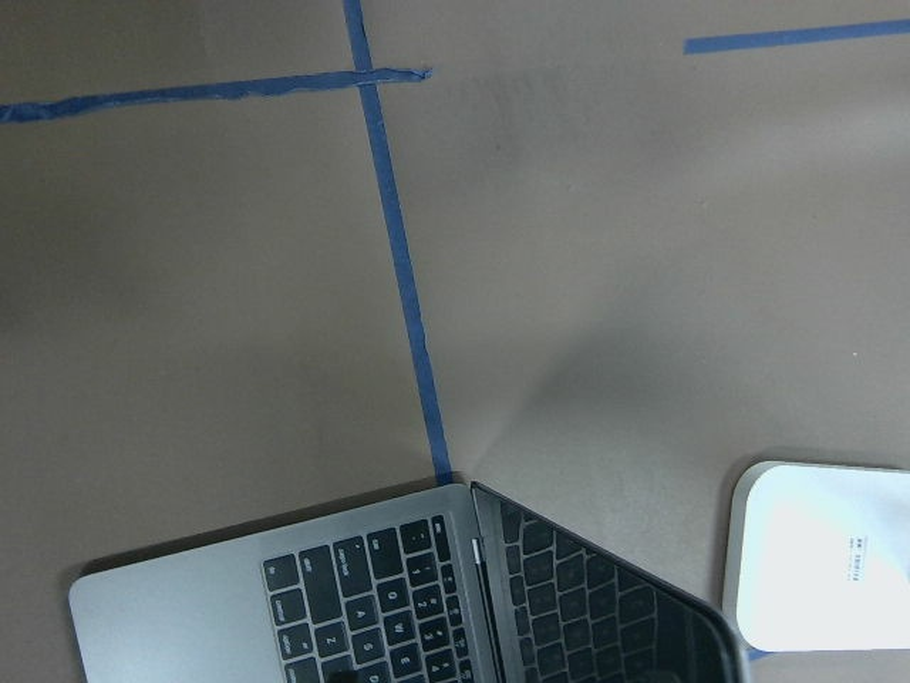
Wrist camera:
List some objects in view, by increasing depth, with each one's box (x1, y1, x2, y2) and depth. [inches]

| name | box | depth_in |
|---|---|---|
| blue tape strip | [0, 68, 431, 124] | 14.3 |
| blue tape strip | [344, 0, 452, 485] | 14.7 |
| silver laptop | [70, 484, 745, 683] | 15.0 |
| white square box | [724, 462, 910, 652] | 17.1 |
| blue tape strip | [684, 18, 910, 54] | 18.0 |

